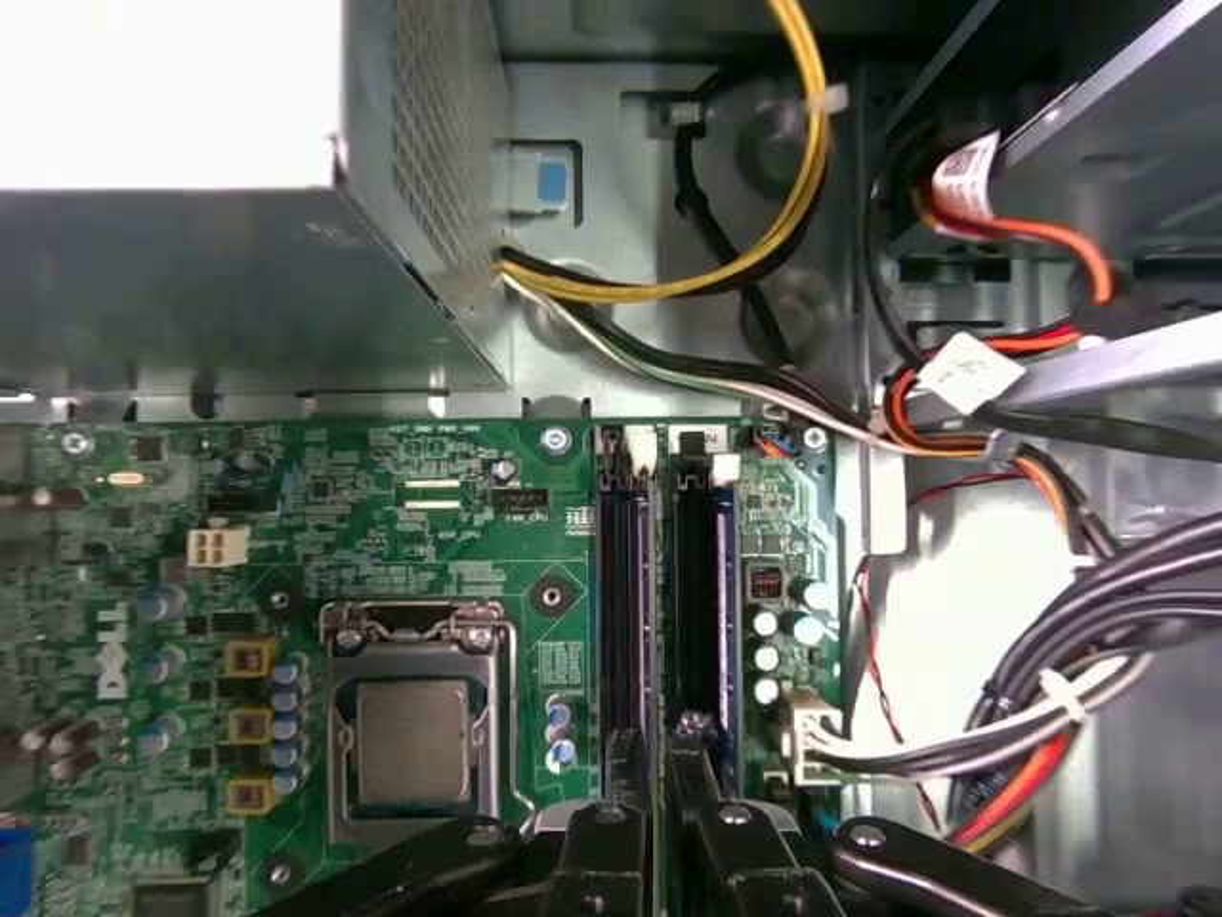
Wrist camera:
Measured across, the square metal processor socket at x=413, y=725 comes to 3.0 centimetres.
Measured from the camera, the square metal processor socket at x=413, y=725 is 20.3 centimetres away.
